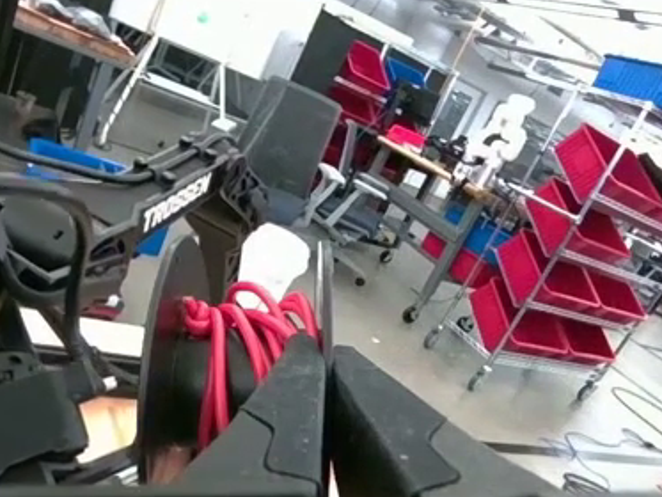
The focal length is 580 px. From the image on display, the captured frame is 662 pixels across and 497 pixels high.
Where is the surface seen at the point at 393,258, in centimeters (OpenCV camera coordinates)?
(52.3, 8.9, 510.8)

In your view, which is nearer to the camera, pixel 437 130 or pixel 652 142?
pixel 652 142

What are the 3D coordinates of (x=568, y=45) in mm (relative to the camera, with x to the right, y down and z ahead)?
(2044, -1764, 5270)

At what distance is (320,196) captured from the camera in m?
3.560

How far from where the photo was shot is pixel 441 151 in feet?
14.338

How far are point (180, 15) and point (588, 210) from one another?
344.2 cm

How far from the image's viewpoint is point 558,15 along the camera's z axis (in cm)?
512.0

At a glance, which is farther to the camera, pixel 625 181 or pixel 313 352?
pixel 625 181

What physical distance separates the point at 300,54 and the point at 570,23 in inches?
89.11

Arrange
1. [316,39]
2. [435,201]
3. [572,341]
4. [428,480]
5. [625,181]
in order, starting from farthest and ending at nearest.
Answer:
[316,39] > [435,201] > [572,341] > [625,181] > [428,480]

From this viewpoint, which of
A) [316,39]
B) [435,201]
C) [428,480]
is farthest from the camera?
[316,39]

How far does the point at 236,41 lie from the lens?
4980 millimetres

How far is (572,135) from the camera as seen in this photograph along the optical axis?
349.0 cm

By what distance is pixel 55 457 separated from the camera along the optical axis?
0.815 feet

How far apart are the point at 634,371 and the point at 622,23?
2791 millimetres

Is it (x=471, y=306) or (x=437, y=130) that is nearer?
(x=471, y=306)

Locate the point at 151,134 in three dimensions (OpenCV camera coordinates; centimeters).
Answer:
(-160.9, -102.1, 501.4)

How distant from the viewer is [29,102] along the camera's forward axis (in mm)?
2957

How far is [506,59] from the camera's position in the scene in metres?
5.610

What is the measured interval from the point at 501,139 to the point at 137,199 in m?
3.766

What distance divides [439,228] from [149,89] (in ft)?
9.353

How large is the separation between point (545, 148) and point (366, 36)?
90.98 inches

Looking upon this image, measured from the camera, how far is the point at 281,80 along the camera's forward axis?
3236 millimetres
